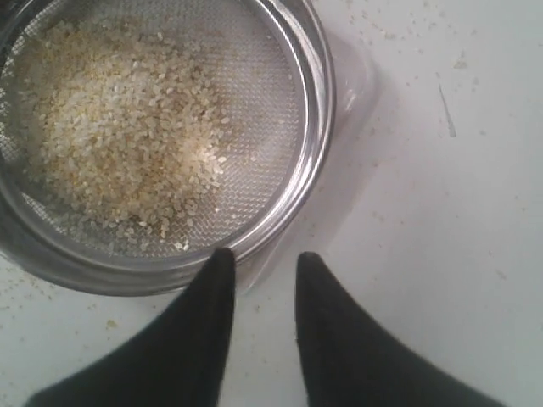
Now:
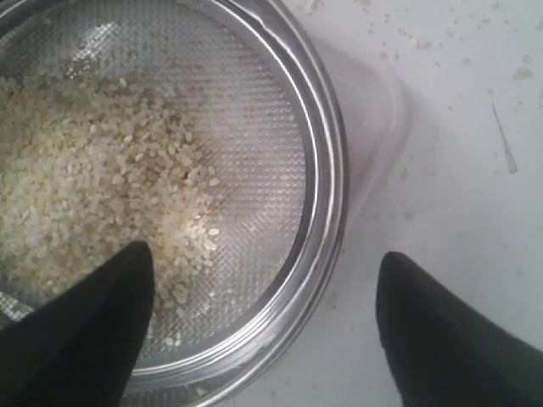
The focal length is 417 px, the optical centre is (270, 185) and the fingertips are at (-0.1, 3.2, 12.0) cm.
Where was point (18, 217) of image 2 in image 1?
[69, 122]
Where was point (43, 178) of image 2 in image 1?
[93, 94]
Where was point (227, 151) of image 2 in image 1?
[237, 98]
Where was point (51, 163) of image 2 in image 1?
[100, 84]
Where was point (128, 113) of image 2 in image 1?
[162, 58]
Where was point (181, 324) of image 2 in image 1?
[189, 232]
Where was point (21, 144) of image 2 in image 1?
[75, 69]
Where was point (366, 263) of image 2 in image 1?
[339, 202]
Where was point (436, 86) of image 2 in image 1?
[398, 67]
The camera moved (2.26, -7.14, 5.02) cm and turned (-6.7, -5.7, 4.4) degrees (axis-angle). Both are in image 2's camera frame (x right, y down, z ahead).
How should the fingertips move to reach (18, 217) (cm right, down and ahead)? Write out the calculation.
Match in image 1: (69, 122)
Lens distortion: small
Without the rotation = (69, 122) rotated by (6.7, 5.7, -4.4) degrees = (108, 89)
Disparity in y = 89 - 217 = -128 px
Pixels from centre = 89 - 185 = -96 px
Depth = (focal length × move down - pixels from centre × move ahead) / disparity = (417 × (-7.14) - (-96) × 5.02) / (-128) = (-2977.38 - (-481.92)) / (-128) = -2495.46 / (-128) = 19.5 cm
Right of the camera ≈ -11.6 cm
Down from the camera ≈ 1.5 cm
Offset = (right, down, depth) - fingertips = (-11.6, 1.5, 19.5) - (-0.1, 3.2, 12.0) = (-11.5, -1.7, 7.5) cm
Is that point where the fingertips would close? no
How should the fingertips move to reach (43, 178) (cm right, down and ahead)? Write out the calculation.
Match in image 1: (93, 94)
Lens distortion: small
Without the rotation = (93, 94) rotated by (6.7, 5.7, -4.4) degrees = (127, 58)
Disparity in y = 58 - 178 = -120 px
Pixels from centre = 58 - 185 = -127 px
Depth = (focal length × move down - pixels from centre × move ahead) / disparity = (417 × (-7.14) - (-127) × 5.02) / (-120) = (-2977.38 - (-637.54)) / (-120) = -2339.84 / (-120) = 19.5 cm
Right of the camera = (x - centre x) × depth / focal length = (43 - 270) × 19.5 / 417 = -10.6 cm
Down from the camera = (y - centre y) × depth / focal length = (178 - 185) × 19.5 / 417 = -0.3 cm
Offset = (right, down, depth) - fingertips = (-10.6, -0.3, 19.5) - (-0.1, 3.2, 12.0) = (-10.5, -3.5, 7.5) cm
Is that point where the fingertips would close? no
